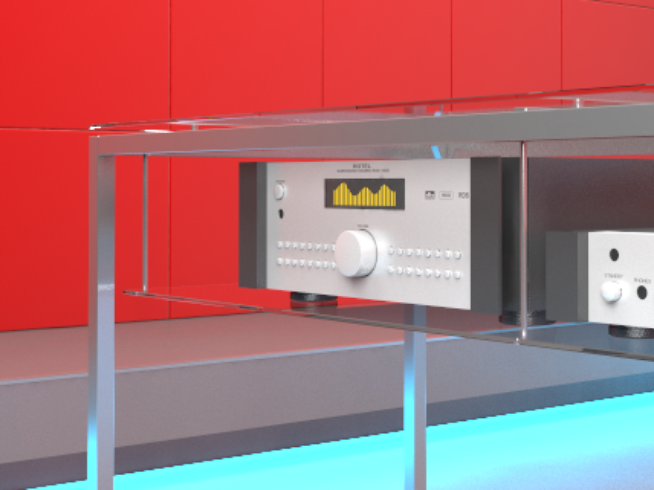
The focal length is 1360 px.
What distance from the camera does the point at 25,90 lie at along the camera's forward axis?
135 inches

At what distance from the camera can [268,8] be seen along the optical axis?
3.83 meters

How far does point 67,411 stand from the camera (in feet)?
8.72

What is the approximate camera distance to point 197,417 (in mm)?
2822

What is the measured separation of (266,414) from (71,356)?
1.40 feet

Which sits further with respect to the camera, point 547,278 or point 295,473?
point 295,473

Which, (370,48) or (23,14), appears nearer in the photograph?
(23,14)

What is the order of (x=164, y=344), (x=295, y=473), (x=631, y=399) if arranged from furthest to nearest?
(x=631, y=399)
(x=164, y=344)
(x=295, y=473)

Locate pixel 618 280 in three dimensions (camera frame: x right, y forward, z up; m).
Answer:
(0.24, 1.11, -0.03)

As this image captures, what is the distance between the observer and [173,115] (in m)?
3.67

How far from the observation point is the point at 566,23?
4538 mm

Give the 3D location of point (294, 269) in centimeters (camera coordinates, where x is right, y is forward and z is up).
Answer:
(-3, 149, -3)

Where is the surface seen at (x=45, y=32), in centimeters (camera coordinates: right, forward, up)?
(-70, 345, 53)

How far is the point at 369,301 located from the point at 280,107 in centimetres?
238

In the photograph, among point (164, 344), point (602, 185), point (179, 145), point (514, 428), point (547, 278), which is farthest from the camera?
point (514, 428)

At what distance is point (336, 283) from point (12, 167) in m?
2.15

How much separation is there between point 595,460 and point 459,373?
16.0 inches

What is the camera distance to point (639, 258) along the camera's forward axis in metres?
1.09

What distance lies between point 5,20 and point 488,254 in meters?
2.43

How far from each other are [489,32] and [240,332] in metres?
1.51

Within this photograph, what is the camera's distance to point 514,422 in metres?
3.49

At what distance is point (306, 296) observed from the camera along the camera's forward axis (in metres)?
1.54

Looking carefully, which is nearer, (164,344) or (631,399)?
(164,344)
